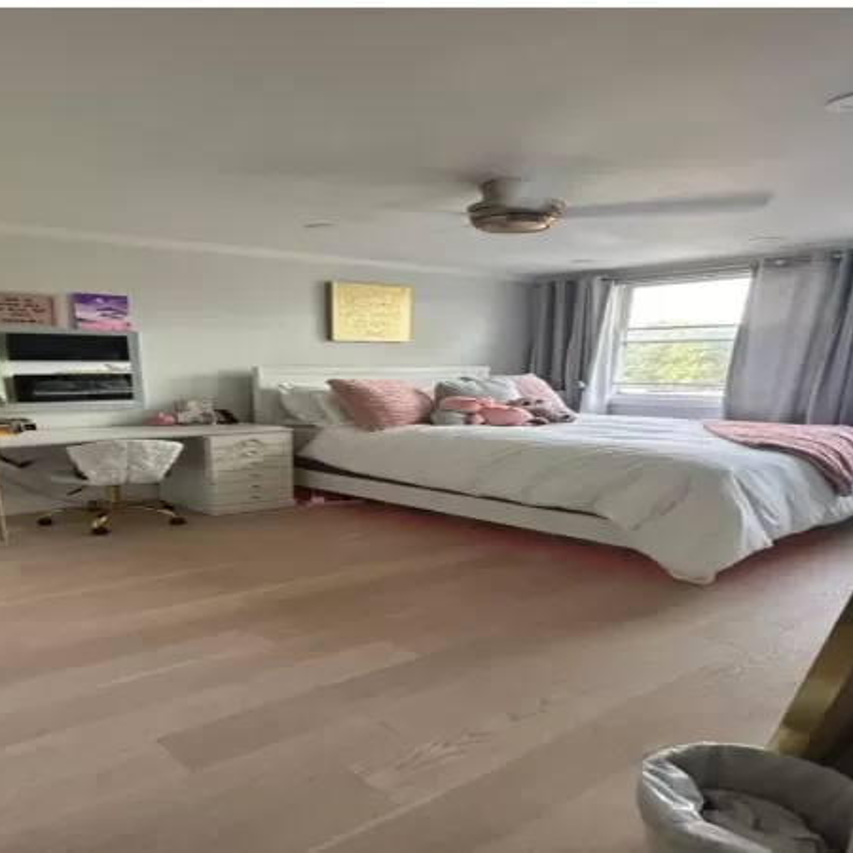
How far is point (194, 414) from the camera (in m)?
4.613
